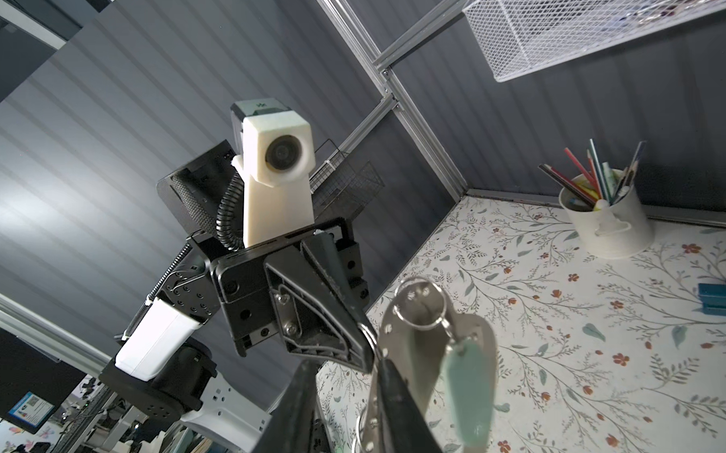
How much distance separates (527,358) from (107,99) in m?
0.971

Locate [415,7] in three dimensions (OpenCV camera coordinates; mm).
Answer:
(108, -427, 558)

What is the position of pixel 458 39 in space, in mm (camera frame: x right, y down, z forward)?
(190, -354, 546)

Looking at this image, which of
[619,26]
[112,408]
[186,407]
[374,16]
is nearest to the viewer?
[619,26]

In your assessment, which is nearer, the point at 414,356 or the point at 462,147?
the point at 414,356

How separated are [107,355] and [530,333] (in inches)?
37.46

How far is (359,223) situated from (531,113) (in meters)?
0.493

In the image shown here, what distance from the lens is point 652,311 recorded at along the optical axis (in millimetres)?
416

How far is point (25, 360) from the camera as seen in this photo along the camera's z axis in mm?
600

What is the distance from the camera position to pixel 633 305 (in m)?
0.436

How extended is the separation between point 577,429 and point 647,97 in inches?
17.59

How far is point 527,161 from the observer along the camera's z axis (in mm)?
659

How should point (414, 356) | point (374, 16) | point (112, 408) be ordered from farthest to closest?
point (112, 408) > point (374, 16) > point (414, 356)

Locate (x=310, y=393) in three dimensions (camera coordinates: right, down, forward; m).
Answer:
(-0.015, 0.044, 0.076)

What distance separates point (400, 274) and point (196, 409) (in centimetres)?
59.4

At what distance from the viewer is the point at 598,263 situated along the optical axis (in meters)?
0.503

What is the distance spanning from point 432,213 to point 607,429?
2.080ft

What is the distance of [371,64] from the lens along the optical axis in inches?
29.52

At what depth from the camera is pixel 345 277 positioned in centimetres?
14.8

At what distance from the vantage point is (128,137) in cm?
58.6

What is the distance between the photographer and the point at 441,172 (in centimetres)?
89.9

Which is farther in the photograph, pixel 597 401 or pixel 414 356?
pixel 597 401

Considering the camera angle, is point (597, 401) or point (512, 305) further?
point (512, 305)
